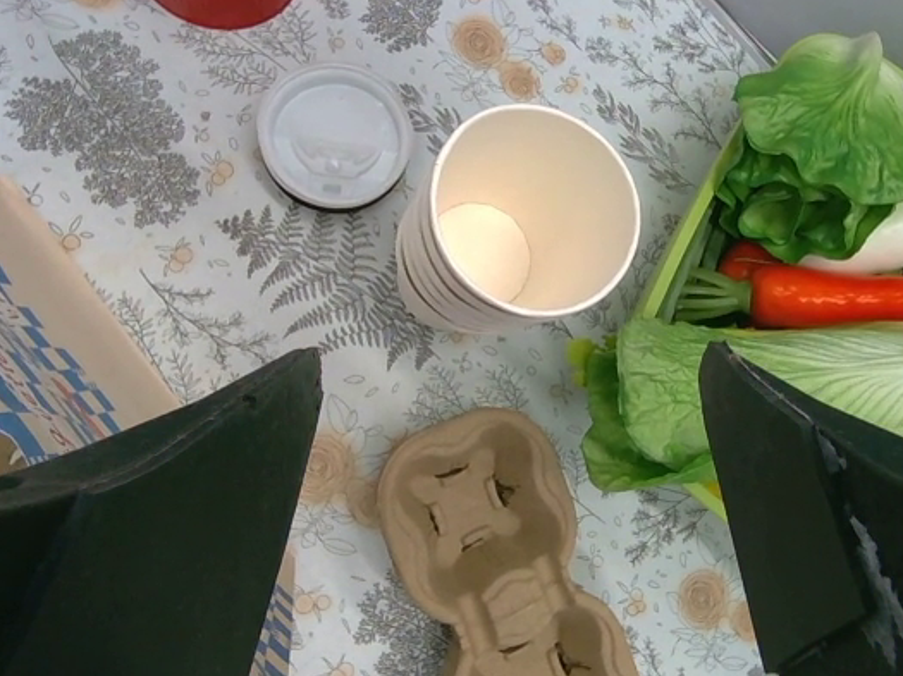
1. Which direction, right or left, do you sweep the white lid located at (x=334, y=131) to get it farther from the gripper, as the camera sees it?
Left
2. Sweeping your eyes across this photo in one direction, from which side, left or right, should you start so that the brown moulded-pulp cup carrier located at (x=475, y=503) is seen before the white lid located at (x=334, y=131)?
Right
